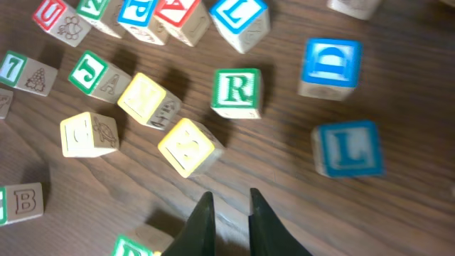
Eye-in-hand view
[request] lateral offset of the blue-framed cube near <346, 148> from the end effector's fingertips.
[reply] My estimate is 6.9 centimeters to the right.
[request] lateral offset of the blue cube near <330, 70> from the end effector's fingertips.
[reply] My estimate is 6.4 centimeters to the right.
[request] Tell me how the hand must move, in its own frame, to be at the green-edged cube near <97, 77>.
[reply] Shift 10.3 centimeters to the left, 3.1 centimeters up and 11.1 centimeters forward.
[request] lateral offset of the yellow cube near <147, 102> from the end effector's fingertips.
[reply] My estimate is 5.7 centimeters to the left.
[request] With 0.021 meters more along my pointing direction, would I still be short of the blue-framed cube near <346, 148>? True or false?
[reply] true
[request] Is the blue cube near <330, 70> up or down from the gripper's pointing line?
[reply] In the gripper frame, pointing straight at the blue cube near <330, 70> requires the gripper to move up.
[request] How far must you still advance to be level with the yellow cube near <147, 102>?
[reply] Around 8.8 centimeters to go.
